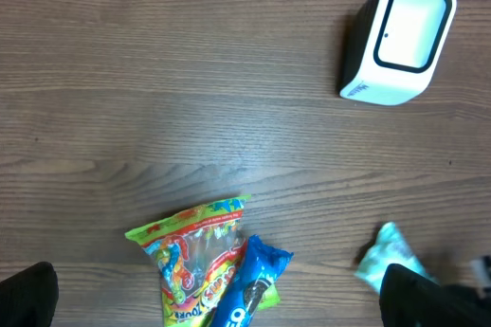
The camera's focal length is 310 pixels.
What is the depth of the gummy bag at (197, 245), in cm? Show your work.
Physical size ≈ 11.2 cm
Edges: (185, 210), (218, 301)
Size in pixels = √((218 − 185)² + (301 − 210)²) = 97 px
Distance = focal length × physical size / size in pixels = 310 × 11.2 / 97 = 35.8 cm
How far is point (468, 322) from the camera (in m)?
0.06
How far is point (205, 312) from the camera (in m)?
0.35
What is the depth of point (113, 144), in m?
0.38
